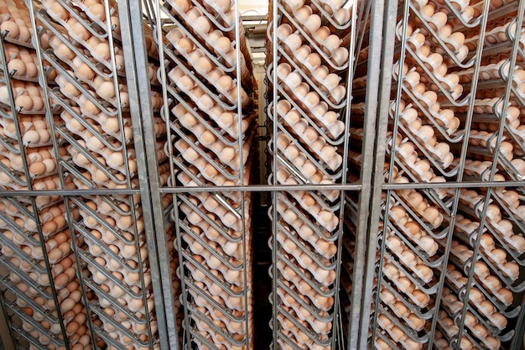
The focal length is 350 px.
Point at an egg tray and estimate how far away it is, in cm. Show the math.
Position in the image: (81, 40)
Opposite edges: (36, 13), (124, 67)
Size in pixels = √((124 − 36)² + (67 − 13)²) = 103 px
Actual size ≈ 29.0 cm
Depth = focal length × actual size ÷ size in pixels = 350 × 29.0 ÷ 103 = 98.5 cm
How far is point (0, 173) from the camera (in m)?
1.08
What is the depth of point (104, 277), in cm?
117.6
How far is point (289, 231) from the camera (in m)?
1.18
